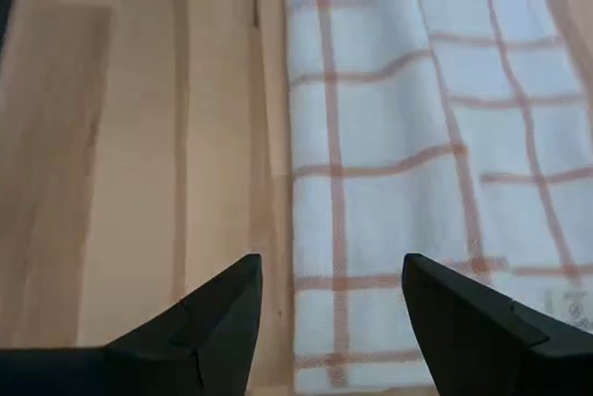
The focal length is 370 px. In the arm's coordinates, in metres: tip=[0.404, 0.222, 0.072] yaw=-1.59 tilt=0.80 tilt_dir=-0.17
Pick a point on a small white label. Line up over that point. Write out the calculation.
Small white label: pixel (572, 304)
Spot straight below the gripper: (302, 312)
Gap right in the picture ≈ 0.154 m
Gap up in the picture ≈ 0.009 m
Picture right, in the arm's axes = (cos(yaw), sin(yaw)) = (cos(-1.59), sin(-1.59)) = (-0.019, -1.000)
Picture up, in the arm's axes = (-sin(yaw), cos(yaw)) = (1.000, -0.019)
Move = gap right * picture right + gap up * picture up = 0.154 * (-0.019, -1.000) + 0.009 * (1.000, -0.019) = (0.006, -0.154) m
Goal = tip + move = (0.404, 0.222) + (0.006, -0.154) = (0.410, 0.068) m
Length of the move = sqrt(0.006^2 + (-0.154)^2) = 0.154 m
Already lined up (within 0.02 m)? 0.154 >= 0.02, so no
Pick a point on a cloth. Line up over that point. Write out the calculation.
Cloth: pixel (447, 172)
Spot straight below the gripper: (302, 312)
Gap right in the picture ≈ 0.077 m
Gap up in the picture ≈ 0.073 m
Picture right, in the arm's axes = (cos(yaw), sin(yaw)) = (cos(-1.59), sin(-1.59)) = (-0.019, -1.000)
Picture up, in the arm's axes = (-sin(yaw), cos(yaw)) = (1.000, -0.019)
Move = gap right * picture right + gap up * picture up = 0.077 * (-0.019, -1.000) + 0.073 * (1.000, -0.019) = (0.072, -0.078) m
Goal = tip + move = (0.404, 0.222) + (0.072, -0.078) = (0.476, 0.144) m
Length of the move = sqrt(0.072^2 + (-0.078)^2) = 0.106 m
Already lined up (within 0.02 m)? 0.106 >= 0.02, so no
